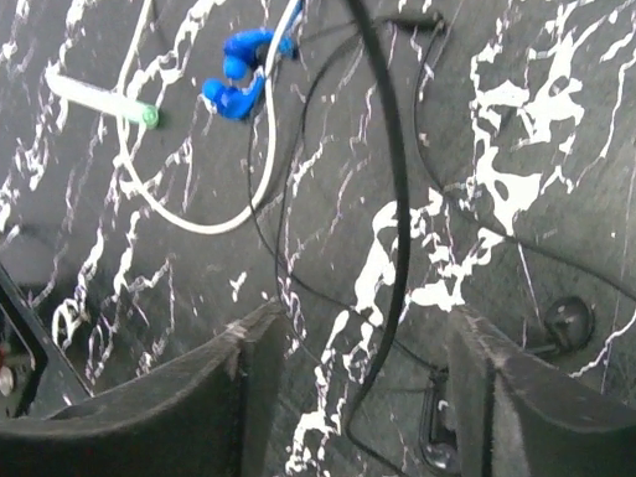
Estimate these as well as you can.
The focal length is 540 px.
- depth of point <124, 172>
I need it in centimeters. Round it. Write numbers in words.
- thirty-six centimetres
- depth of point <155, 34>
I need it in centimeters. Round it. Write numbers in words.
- thirty-five centimetres
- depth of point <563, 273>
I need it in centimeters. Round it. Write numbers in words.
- eighteen centimetres
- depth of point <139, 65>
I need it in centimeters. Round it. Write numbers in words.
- thirty-six centimetres
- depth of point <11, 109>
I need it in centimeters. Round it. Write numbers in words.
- forty-seven centimetres
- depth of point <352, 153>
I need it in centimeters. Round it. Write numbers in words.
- twenty-five centimetres
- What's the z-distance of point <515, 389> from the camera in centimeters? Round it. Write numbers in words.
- eight centimetres
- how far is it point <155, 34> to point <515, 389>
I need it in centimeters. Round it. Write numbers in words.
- thirty-four centimetres
